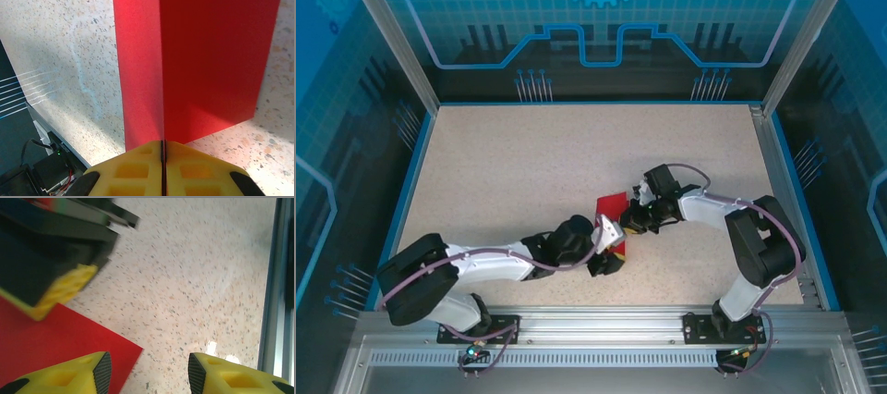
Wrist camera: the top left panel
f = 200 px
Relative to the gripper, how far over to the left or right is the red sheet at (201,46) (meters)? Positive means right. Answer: 0.013
